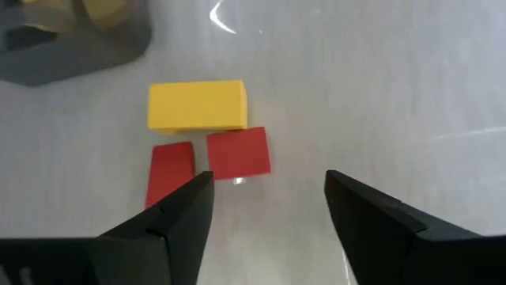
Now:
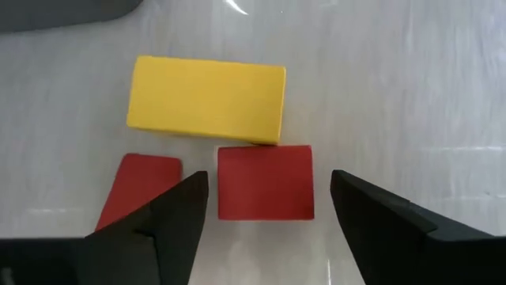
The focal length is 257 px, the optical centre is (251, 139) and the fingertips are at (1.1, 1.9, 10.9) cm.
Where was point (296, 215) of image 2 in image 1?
[260, 171]
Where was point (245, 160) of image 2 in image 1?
[224, 140]
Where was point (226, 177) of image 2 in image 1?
[213, 153]
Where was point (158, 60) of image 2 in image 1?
[163, 86]
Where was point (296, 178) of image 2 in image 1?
[256, 148]
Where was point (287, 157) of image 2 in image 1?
[249, 135]
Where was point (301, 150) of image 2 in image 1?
[258, 130]
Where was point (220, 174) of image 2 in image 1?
[209, 151]
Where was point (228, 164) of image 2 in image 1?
[214, 144]
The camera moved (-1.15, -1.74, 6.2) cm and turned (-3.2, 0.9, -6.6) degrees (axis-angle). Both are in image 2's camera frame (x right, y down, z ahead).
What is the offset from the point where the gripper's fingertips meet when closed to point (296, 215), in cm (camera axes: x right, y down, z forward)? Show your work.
Match in image 1: (260, 171)
Lens distortion: small
With the camera's turn undone = (260, 171) rotated by (3.2, -0.9, 6.6) degrees = (253, 157)
Shift in y = 157 − 215 = -58 px
Pixels from centre = 157 − 139 = 18 px
Depth = (focal length × move down − pixels from centre × move ahead) / shift = (257 × (-1.74) − 18 × 6.2) / (-58) = (-447.18 − 111.6) / (-58) = -558.78 / (-58) = 9.6 cm
Right of the camera = (x − centre x) × depth / focal length = (296 − 251) × 9.6 / 257 = 1.7 cm
Down from the camera = (y − centre y) × depth / focal length = (215 − 139) × 9.6 / 257 = 2.8 cm
Offset = (right, down, depth) − fingertips = (1.7, 2.8, 9.6) − (1.1, 1.9, 10.9) = (0.6, 0.9, -1.3) cm
Between the fingers? yes
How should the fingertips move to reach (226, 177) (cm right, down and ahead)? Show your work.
Match in image 1: (213, 153)
Lens distortion: small
With the camera's turn undone = (213, 153) rotated by (3.2, -0.9, 6.6) degrees = (208, 134)
Shift in y = 134 − 177 = -43 px
Pixels from centre = 134 − 139 = -5 px
Depth = (focal length × move down − pixels from centre × move ahead) / shift = (257 × (-1.74) − (-5) × 6.2) / (-43) = (-447.18 − (-31)) / (-43) = -416.18 / (-43) = 9.7 cm
Right of the camera = (x − centre x) × depth / focal length = (226 − 251) × 9.7 / 257 = -0.9 cm
Down from the camera = (y − centre y) × depth / focal length = (177 − 139) × 9.7 / 257 = 1.4 cm
Offset = (right, down, depth) − fingertips = (-0.9, 1.4, 9.7) − (1.1, 1.9, 10.9) = (-2.0, -0.5, -1.2) cm
Between the fingers? yes
